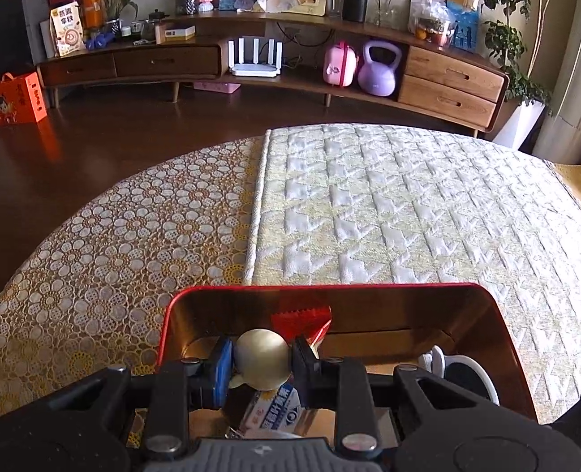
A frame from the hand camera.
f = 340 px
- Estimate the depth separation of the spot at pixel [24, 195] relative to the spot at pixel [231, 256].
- 0.770 m.
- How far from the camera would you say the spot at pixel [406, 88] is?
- 1.372 m.
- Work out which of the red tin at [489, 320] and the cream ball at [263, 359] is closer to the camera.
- The cream ball.
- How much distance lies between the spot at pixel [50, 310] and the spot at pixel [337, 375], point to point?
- 0.227 m.
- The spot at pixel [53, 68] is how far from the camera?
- 1.385 m.
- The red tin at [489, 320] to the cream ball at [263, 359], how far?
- 0.136 m.
